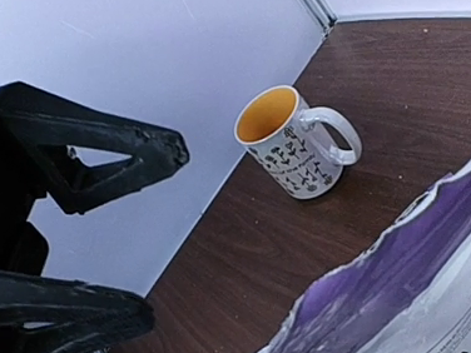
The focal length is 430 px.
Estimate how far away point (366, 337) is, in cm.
13.7
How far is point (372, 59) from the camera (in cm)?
57.7
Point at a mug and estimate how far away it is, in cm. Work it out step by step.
Location: (303, 169)
Opposite edges: (257, 96), (338, 177)
Apparent size = sqrt((338 - 257)**2 + (177 - 96)**2) = 115 px
Real size ~ 13.6 cm
Distance from the camera = focal length * real size / apparent size = 430 * 13.6 / 115 = 50.9 cm
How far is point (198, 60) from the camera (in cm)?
64.1
